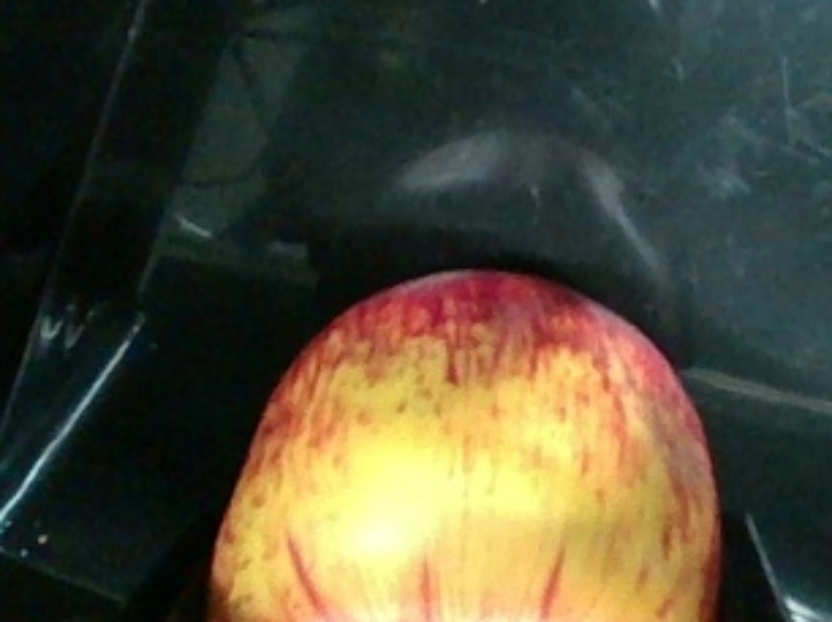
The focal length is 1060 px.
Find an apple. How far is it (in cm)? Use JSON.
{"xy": [469, 550], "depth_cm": 11.7}
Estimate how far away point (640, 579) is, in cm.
12.1
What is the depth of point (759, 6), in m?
0.158
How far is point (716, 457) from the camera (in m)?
0.187
